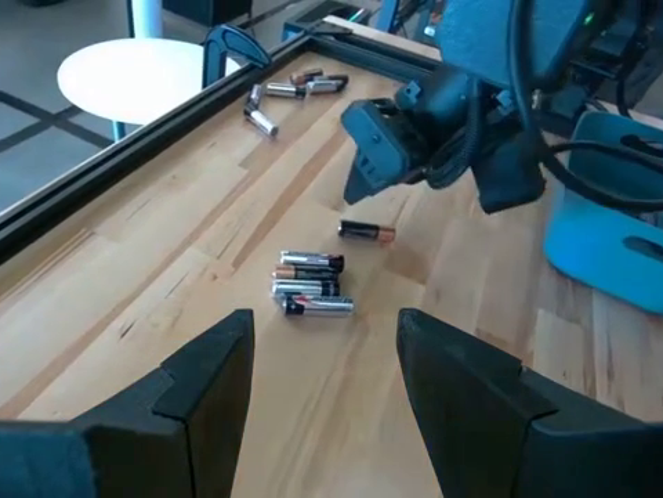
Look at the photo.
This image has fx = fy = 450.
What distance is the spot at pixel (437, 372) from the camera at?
87mm

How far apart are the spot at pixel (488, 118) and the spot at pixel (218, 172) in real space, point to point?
241mm

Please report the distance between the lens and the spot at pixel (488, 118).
288mm

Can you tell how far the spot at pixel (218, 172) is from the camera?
417mm

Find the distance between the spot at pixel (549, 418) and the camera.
61mm

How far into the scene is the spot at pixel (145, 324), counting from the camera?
286mm

